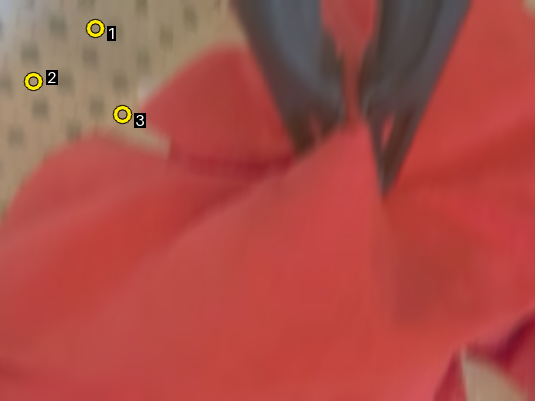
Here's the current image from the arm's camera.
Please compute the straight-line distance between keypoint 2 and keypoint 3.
0.034m
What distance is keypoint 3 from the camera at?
0.203m
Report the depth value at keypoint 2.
0.176m
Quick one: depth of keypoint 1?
0.181m
